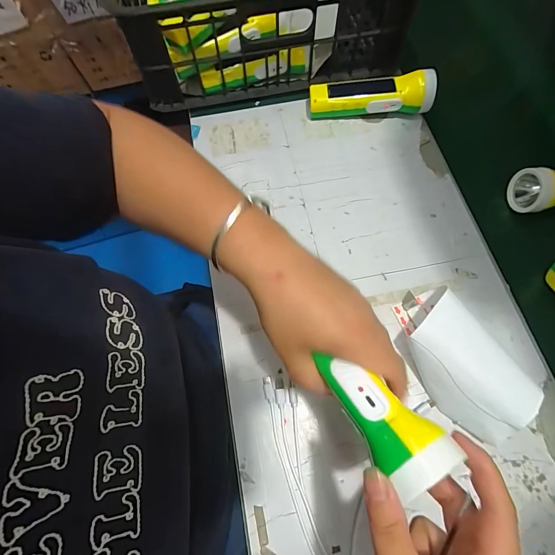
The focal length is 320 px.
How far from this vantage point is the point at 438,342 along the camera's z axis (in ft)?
1.00

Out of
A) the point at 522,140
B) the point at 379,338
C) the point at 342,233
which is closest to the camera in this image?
the point at 379,338

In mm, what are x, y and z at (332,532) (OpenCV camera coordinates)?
(50, 230, 288)

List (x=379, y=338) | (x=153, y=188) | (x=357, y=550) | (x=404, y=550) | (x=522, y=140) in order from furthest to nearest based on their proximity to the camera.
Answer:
(x=522, y=140)
(x=357, y=550)
(x=153, y=188)
(x=379, y=338)
(x=404, y=550)

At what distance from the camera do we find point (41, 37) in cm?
63.4

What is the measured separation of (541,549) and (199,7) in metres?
0.64

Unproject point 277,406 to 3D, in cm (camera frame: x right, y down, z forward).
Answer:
(0.0, 13.2, 32.6)

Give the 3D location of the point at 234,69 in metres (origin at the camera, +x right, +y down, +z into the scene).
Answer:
(-0.061, -0.296, 0.453)

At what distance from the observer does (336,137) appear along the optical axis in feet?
1.49

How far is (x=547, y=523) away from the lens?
28.7cm

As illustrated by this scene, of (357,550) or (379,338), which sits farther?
(357,550)

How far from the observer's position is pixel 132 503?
17.2 cm

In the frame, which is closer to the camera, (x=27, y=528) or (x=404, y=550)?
(x=27, y=528)

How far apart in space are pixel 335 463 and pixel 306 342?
0.554 feet

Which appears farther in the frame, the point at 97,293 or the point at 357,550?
the point at 357,550

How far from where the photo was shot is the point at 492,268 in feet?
1.22

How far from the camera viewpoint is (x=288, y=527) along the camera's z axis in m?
0.29

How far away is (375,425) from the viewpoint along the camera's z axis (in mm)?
196

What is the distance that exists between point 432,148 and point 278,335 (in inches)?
14.81

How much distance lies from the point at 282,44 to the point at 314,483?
516 mm

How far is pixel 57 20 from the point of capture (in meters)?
0.61

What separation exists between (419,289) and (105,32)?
77.5 centimetres

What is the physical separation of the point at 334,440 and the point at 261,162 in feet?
1.16
